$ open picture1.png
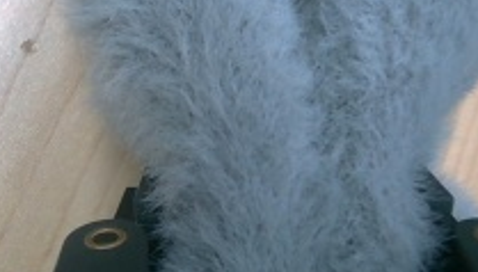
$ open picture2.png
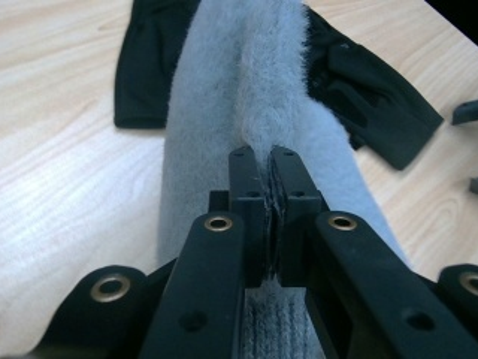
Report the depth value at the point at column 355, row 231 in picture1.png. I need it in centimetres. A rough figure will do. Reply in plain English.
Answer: The point at column 355, row 231 in picture1.png lies at roughly 7 cm from the camera.
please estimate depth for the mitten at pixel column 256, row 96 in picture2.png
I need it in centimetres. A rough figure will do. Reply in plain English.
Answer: Seen from the camera, the mitten at pixel column 256, row 96 in picture2.png lies at a depth of 14 cm.
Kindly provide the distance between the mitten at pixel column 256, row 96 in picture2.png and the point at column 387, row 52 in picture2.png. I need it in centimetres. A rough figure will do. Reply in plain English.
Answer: The direct distance between the mitten at pixel column 256, row 96 in picture2.png and the point at column 387, row 52 in picture2.png works out to 28 cm.
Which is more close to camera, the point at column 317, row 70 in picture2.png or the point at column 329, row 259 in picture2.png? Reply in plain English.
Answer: From the camera's viewpoint, the closer of the point at column 317, row 70 in picture2.png and the point at column 329, row 259 in picture2.png is the point at column 329, row 259 in picture2.png.
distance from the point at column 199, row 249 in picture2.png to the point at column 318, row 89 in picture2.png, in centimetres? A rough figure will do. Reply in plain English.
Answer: A straight line from the point at column 199, row 249 in picture2.png to the point at column 318, row 89 in picture2.png would be 25 cm long.
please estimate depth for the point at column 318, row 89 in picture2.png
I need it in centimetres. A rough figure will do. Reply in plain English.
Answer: The point at column 318, row 89 in picture2.png sits 29 cm from the camera.
